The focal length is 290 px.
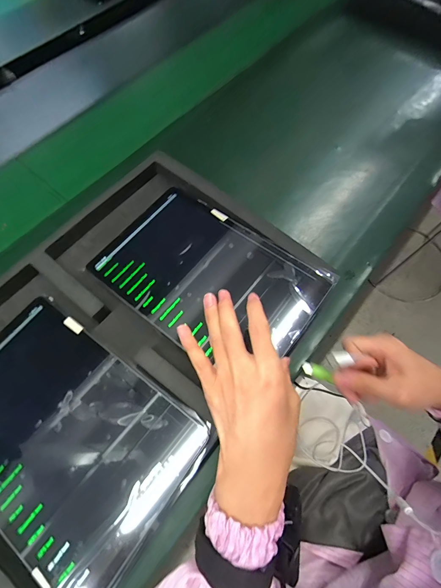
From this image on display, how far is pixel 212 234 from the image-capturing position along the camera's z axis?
377 millimetres

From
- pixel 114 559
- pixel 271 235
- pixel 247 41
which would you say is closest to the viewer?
pixel 114 559

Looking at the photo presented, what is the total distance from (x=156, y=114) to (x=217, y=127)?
0.497 ft

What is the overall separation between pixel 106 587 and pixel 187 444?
117 mm

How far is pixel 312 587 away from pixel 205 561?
8.60 inches

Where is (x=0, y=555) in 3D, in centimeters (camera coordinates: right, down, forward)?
(-18.2, 21.6, 23.9)

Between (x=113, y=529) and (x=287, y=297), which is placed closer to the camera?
(x=113, y=529)

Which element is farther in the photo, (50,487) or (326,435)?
(326,435)

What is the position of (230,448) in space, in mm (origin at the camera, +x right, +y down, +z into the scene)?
(8, 120, 226)

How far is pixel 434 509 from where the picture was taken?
1.078 feet

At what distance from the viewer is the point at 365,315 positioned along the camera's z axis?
48.33 inches

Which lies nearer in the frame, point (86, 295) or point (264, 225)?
point (86, 295)

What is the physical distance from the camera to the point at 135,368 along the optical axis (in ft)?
0.991

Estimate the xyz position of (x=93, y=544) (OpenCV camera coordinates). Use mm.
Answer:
(-106, 208, 241)

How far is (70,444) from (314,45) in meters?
1.106

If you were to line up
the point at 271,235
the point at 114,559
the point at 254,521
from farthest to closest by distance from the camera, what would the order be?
the point at 271,235 → the point at 114,559 → the point at 254,521

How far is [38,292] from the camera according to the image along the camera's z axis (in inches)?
13.71

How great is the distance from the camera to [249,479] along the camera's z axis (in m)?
0.213

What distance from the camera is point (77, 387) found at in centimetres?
29.3

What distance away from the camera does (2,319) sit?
0.335m

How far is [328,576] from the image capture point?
1.109 feet

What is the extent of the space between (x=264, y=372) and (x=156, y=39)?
744 millimetres

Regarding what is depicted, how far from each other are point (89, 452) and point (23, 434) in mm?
70
